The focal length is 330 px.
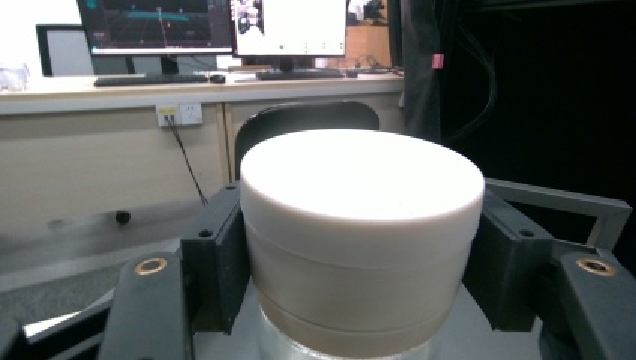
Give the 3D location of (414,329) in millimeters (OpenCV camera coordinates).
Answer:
(21, 32, 70)

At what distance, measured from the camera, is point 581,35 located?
108.4cm

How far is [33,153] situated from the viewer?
1.195 m

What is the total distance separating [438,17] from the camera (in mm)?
1284

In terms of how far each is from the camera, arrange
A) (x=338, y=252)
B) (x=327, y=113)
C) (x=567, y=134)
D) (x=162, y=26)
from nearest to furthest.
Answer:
(x=338, y=252)
(x=327, y=113)
(x=567, y=134)
(x=162, y=26)

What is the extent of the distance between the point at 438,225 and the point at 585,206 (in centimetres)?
27.0

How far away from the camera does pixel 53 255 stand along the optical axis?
149.8cm

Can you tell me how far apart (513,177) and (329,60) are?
1.119m

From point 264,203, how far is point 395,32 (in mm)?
1750

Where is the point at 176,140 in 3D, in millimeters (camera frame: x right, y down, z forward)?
(-599, -172, 1376)

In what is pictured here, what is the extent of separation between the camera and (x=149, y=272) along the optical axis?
0.063 m

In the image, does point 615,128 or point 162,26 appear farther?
point 162,26

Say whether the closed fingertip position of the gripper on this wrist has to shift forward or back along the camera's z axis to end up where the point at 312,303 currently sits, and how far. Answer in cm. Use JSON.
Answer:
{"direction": "back", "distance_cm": 4.7}

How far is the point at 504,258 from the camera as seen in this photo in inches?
2.77

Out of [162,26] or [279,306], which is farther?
[162,26]

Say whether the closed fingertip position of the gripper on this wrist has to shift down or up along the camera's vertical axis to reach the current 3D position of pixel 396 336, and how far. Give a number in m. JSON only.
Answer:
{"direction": "down", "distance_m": 0.026}

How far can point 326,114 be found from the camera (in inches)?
38.28

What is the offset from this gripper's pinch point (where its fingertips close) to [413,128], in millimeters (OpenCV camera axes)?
(421, -246, 1363)

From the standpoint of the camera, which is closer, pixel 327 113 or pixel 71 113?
pixel 327 113

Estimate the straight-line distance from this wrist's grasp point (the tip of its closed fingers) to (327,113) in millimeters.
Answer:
882

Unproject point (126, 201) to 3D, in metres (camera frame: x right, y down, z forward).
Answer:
(-0.824, 0.090, 1.398)

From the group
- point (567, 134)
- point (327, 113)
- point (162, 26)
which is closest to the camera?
point (327, 113)

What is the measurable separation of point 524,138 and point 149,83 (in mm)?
1578

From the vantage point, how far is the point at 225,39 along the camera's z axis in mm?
1598

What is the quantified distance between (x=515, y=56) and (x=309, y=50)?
955 mm

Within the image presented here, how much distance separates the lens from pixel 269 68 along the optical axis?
180.4cm

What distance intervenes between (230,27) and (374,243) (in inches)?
69.27
